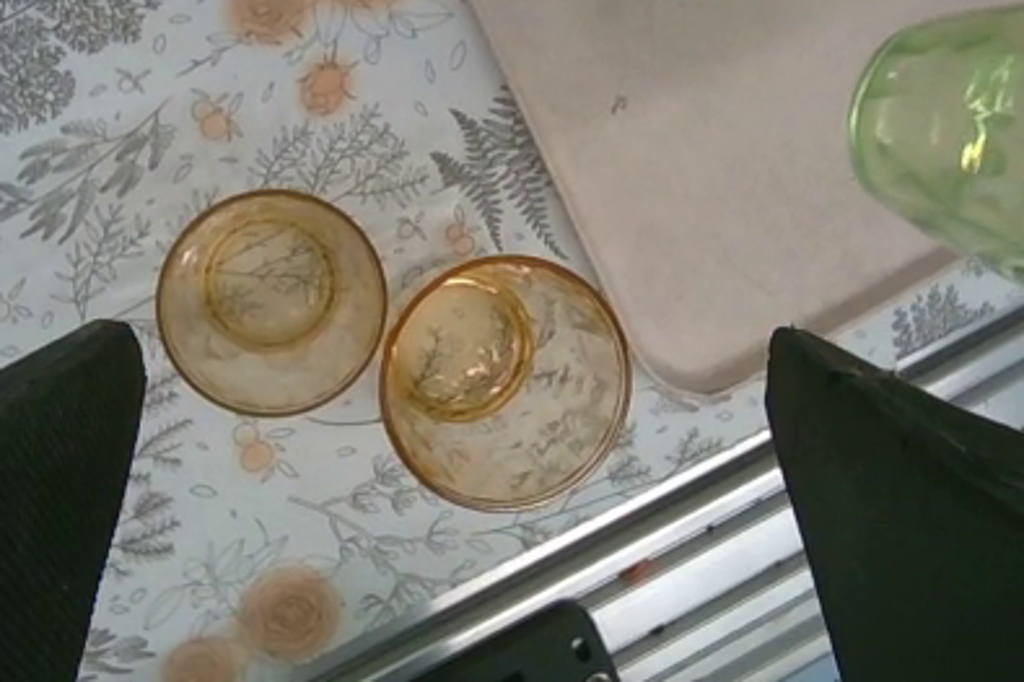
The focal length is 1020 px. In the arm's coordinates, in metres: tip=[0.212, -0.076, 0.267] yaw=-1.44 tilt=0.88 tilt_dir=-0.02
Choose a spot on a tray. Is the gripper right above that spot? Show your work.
Tray: pixel (685, 47)
Spot straight below the gripper: (349, 272)
Gap right in the image ~ 0.145 m
Gap up in the image ~ 0.090 m
Image right, in the arm's axes = (cos(yaw), sin(yaw)) = (cos(-1.44), sin(-1.44)) = (0.130, -0.991)
Image up, in the arm's axes = (-sin(yaw), cos(yaw)) = (0.991, 0.130)
Move = gap right * image right + gap up * image up = 0.145 * (0.130, -0.991) + 0.090 * (0.991, 0.130) = (0.108, -0.132) m
New position = tip + move = (0.212, -0.076) + (0.108, -0.132) = (0.320, -0.208) m
Distance to move = sqrt(0.108**2 + (-0.132)**2) = 0.171 m
Lined up (within 0.02 m)? 0.171 >= 0.02, so no
